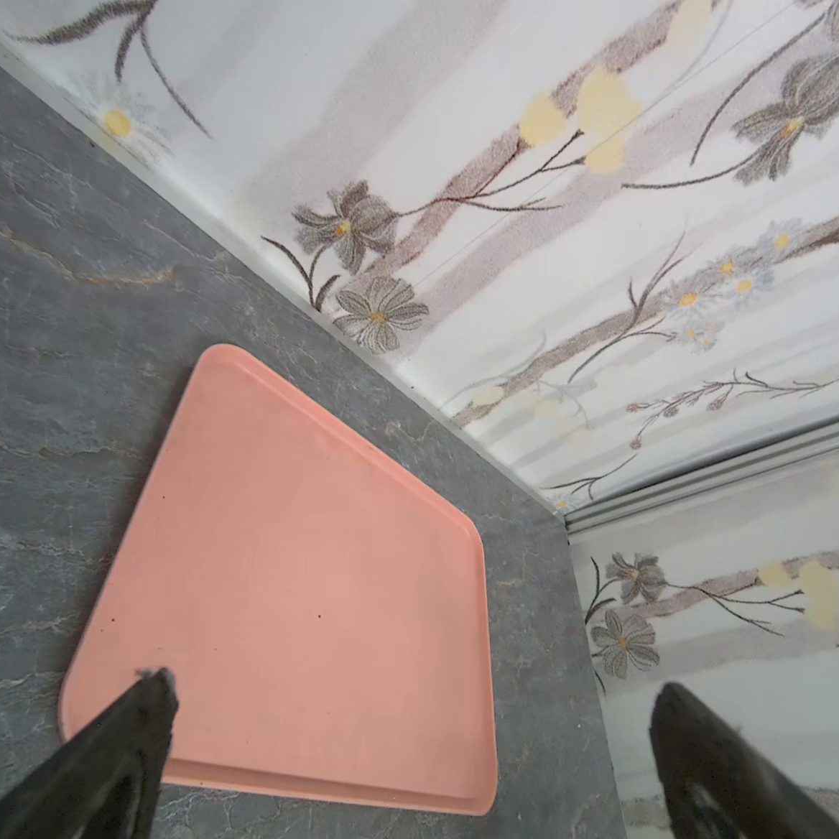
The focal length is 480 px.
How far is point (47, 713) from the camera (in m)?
0.225
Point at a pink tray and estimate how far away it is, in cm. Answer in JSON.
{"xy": [297, 579], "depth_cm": 36.0}
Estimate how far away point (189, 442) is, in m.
0.331
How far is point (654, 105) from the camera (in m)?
0.411
